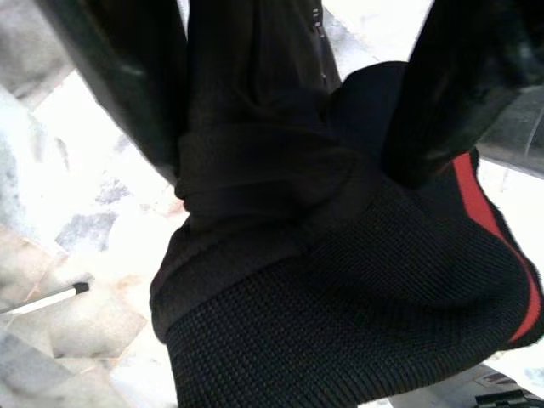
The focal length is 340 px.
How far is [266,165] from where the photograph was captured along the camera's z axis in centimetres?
7.6

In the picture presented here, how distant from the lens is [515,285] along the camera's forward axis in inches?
3.47

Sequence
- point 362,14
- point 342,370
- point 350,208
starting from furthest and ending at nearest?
point 362,14
point 350,208
point 342,370

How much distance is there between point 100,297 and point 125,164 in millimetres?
369

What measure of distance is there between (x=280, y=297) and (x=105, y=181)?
2.795ft

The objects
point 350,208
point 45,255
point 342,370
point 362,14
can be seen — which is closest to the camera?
point 342,370

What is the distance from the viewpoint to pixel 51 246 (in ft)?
2.860

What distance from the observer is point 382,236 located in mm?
83

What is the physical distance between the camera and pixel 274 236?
0.072 meters

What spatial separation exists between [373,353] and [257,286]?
0.026 metres

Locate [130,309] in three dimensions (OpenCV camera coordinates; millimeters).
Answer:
(-373, 263, 895)

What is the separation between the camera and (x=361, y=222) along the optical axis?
0.275ft

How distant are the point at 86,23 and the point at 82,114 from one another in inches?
33.58

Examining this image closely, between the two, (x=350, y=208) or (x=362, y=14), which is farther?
(x=362, y=14)

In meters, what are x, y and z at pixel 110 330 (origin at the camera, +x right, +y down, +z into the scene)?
(-0.436, 0.325, 0.917)

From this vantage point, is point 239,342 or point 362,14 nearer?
point 239,342

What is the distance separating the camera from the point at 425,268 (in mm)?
82

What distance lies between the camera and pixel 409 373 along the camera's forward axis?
6.7 cm

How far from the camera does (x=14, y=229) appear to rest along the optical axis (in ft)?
2.862

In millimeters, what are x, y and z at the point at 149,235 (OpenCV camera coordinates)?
(-302, 60, 837)

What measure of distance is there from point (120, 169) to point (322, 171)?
81.8cm

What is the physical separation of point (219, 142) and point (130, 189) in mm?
810

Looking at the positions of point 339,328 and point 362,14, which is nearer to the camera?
point 339,328
